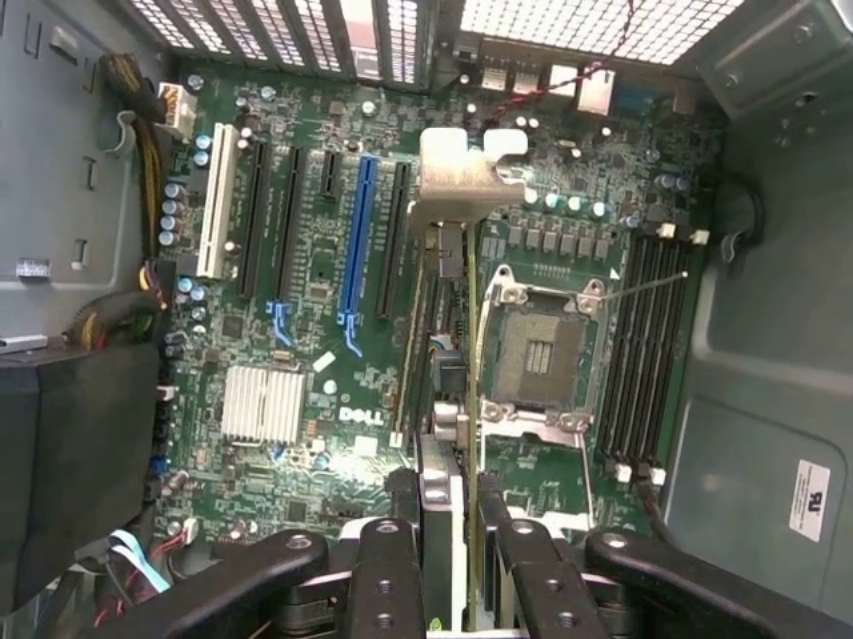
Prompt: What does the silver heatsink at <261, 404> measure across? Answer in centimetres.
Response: 4.6

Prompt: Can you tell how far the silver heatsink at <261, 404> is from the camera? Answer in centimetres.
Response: 30.4

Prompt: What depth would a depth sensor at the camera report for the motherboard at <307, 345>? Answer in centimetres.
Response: 31.1

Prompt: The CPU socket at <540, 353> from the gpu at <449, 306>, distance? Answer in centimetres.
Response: 6.1

